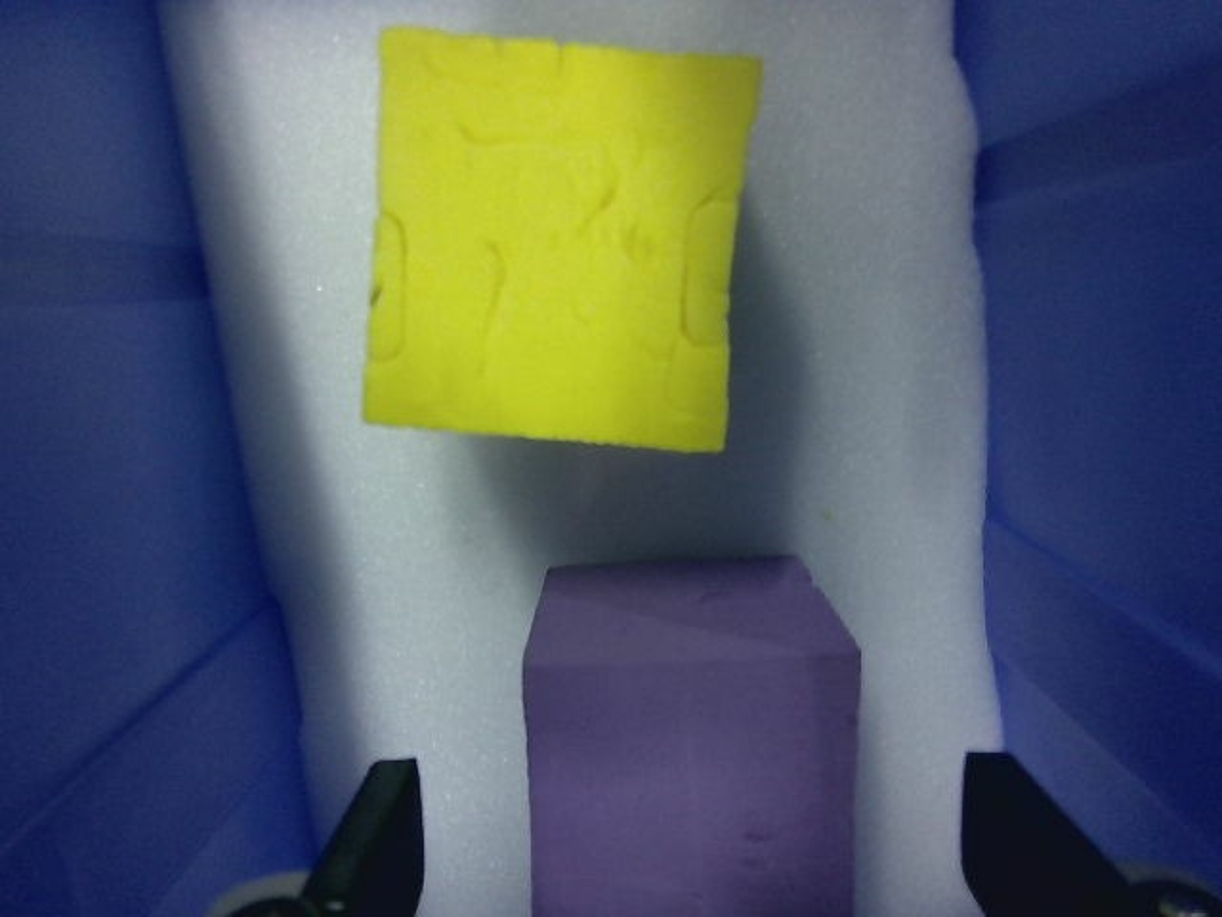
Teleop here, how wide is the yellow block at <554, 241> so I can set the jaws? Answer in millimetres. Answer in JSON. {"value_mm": 54}
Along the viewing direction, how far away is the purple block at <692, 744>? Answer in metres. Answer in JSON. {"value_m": 0.149}
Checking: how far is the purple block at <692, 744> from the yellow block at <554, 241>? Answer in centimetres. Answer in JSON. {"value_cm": 8.5}
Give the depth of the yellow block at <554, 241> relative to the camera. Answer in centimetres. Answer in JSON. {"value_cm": 13.4}
